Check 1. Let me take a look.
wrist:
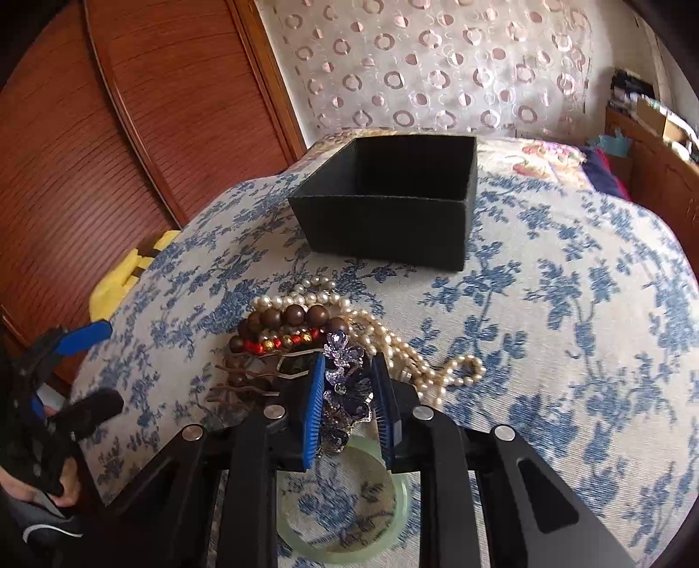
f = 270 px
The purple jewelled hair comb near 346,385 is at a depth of 0.115 m.
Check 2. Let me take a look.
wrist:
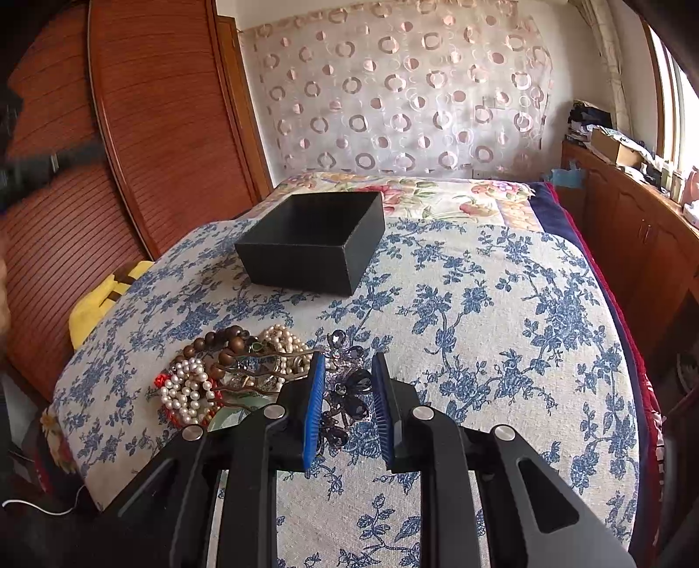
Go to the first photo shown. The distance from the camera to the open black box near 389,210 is 0.159 m.
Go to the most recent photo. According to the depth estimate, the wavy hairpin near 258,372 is 0.197 m from the camera.
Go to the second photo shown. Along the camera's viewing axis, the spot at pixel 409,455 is 0.067 m out.
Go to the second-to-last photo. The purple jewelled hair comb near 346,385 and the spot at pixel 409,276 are 0.098 m apart.
